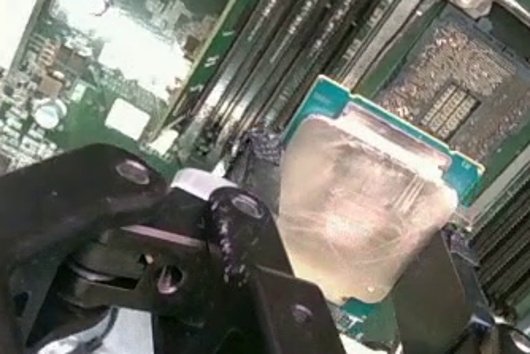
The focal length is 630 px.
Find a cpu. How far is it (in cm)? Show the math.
Location: (357, 211)
Edges: (281, 158), (423, 242)
Apparent size = √((423 - 281)² + (242 - 158)²) = 165 px
Actual size ≈ 4.0 cm
Depth = focal length × actual size / apparent size = 630 × 4.0 / 165 = 15.3 cm
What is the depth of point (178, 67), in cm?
21.9
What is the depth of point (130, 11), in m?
0.209
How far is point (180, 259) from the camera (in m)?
0.105
